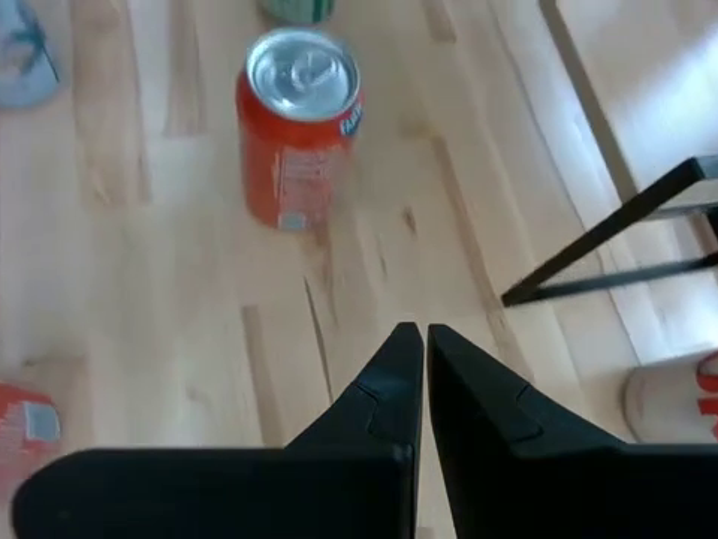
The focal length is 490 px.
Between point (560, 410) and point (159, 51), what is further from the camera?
point (159, 51)

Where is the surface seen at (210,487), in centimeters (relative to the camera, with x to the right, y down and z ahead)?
(-1.1, 1.6, 3.5)

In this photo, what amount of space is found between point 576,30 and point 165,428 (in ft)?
1.03

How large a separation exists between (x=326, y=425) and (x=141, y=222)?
0.30 meters

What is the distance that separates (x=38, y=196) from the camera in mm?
316

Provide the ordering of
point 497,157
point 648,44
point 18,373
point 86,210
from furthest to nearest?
point 497,157 > point 86,210 > point 18,373 > point 648,44

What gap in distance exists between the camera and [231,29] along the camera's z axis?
0.39 metres

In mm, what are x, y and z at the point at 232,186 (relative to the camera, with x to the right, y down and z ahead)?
(-87, -58, 342)

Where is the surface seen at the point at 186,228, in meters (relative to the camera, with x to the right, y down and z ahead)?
(-0.113, -0.027, 0.326)

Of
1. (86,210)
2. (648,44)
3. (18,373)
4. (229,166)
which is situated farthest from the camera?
(229,166)

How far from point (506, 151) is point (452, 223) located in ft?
0.29

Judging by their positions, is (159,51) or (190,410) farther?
(159,51)

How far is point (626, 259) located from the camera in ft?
1.24

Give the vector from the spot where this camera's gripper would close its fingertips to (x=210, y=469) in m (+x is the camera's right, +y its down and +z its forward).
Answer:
(-0.028, -0.003, -0.073)

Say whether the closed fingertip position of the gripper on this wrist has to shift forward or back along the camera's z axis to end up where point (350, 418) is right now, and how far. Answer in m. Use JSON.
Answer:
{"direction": "back", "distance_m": 0.043}

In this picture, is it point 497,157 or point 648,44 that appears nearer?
point 648,44

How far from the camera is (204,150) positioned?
1.139ft

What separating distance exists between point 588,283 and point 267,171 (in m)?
0.26

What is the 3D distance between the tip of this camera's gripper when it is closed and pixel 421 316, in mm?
227

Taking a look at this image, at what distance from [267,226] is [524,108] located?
248 millimetres

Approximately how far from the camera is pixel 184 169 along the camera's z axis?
340mm

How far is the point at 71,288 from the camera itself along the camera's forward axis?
301mm

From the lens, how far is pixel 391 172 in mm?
368

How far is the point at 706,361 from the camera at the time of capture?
0.28 metres

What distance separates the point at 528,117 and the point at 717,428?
10.79 inches

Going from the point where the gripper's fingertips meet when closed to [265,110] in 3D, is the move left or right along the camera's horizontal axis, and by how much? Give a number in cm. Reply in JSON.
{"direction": "left", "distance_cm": 6.0}

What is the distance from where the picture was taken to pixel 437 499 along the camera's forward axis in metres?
0.29
